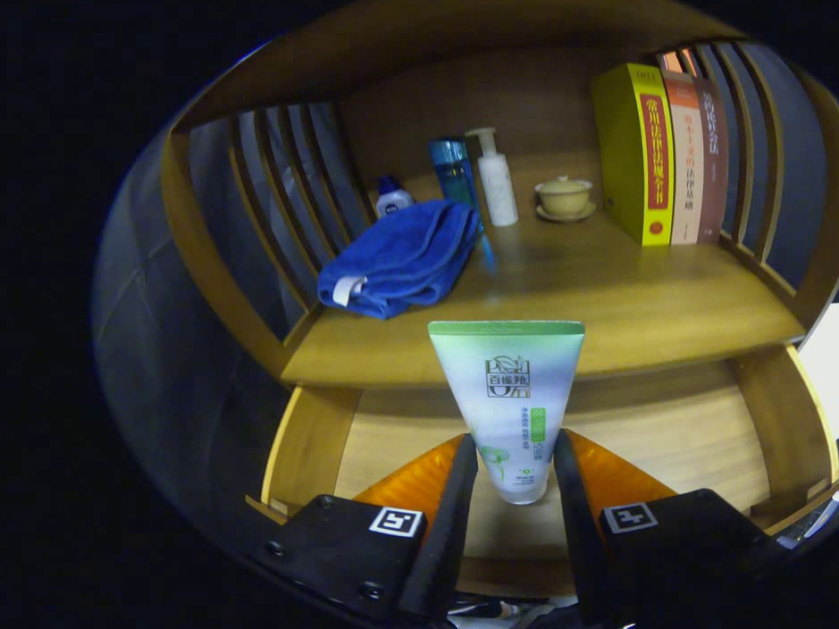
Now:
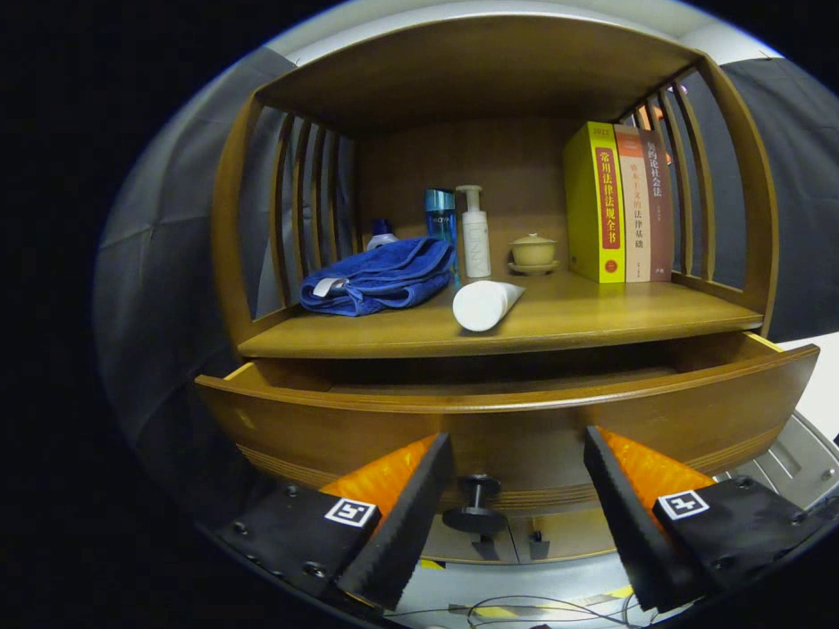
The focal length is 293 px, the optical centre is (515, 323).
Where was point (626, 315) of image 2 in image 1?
[670, 328]
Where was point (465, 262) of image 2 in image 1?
[489, 211]
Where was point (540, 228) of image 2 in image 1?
[569, 167]
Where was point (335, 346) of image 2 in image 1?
[378, 376]
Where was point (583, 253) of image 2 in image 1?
[621, 200]
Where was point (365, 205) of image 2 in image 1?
[362, 160]
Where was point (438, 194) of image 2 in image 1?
[445, 145]
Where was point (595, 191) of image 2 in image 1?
[641, 144]
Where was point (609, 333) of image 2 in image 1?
[652, 362]
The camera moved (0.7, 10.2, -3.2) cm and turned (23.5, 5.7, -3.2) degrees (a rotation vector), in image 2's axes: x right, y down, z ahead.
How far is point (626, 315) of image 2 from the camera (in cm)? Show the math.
In image 1: (670, 328)
Lens distortion: too large to triangulate
Depth: about 23.3 cm
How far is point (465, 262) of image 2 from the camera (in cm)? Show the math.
In image 1: (489, 211)
Lens distortion: too large to triangulate
Depth: about 47.9 cm
